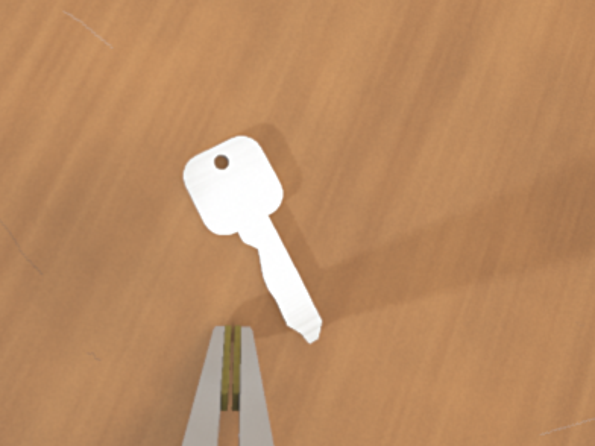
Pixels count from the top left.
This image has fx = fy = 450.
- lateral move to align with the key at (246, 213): 0.3 cm to the right.
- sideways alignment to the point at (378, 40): 3.8 cm to the right.
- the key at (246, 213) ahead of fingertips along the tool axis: 1.5 cm.
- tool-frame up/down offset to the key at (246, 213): 2.4 cm up.
